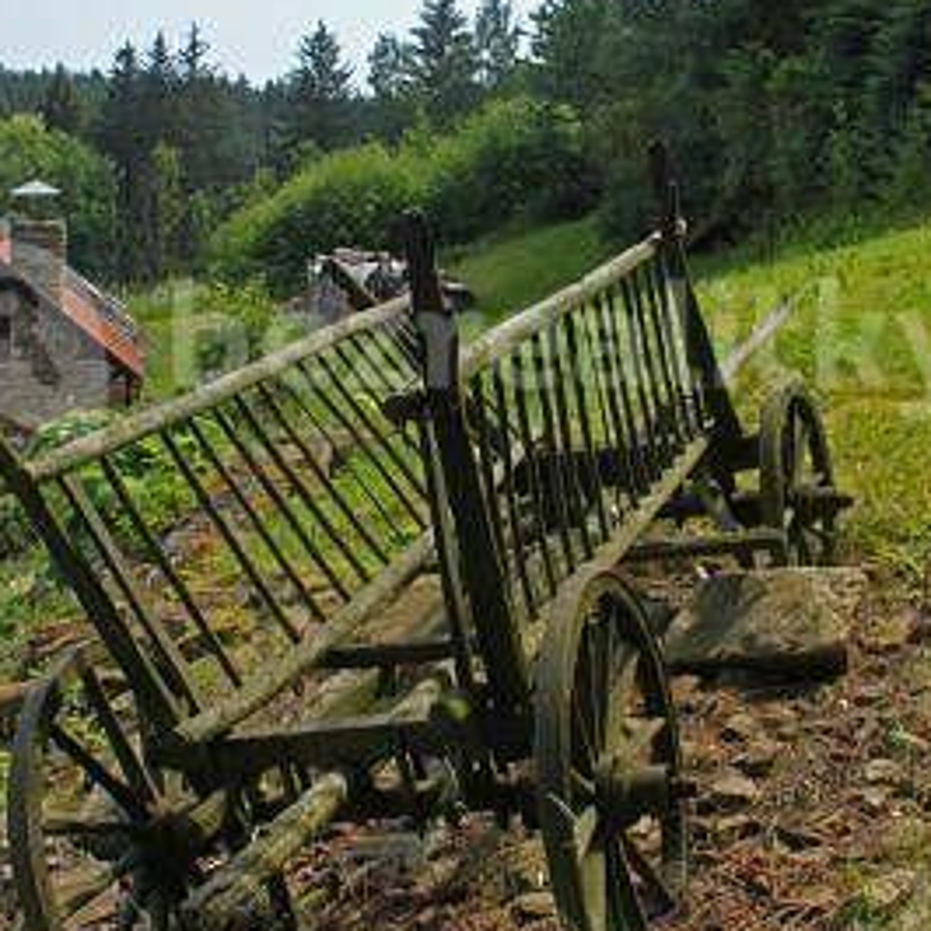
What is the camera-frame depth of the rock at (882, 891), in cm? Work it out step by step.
Edge pixels: (850, 918), (918, 870)
Real size across the view ~ 21.8 cm
Size in pixels = sqrt((918 - 850)**2 + (918 - 870)**2) = 83 px
Focal length ~ 1580 px
Depth = focal length * real size / size in pixels = 1580 * 21.8 / 83 = 415.0 cm
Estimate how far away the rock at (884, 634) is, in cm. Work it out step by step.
Edge pixels: (855, 637), (920, 628)
Real size across the view ~ 25.6 cm
Size in pixels = sqrt((920 - 855)**2 + (637 - 628)**2) = 66 px
Depth = focal length * real size / size in pixels = 1580 * 25.6 / 66 = 612.8 cm
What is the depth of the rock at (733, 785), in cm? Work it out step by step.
Edge pixels: (697, 791), (759, 785)
Real size across the view ~ 19.9 cm
Size in pixels = sqrt((759 - 697)**2 + (791 - 785)**2) = 62 px
Depth = focal length * real size / size in pixels = 1580 * 19.9 / 62 = 507.1 cm
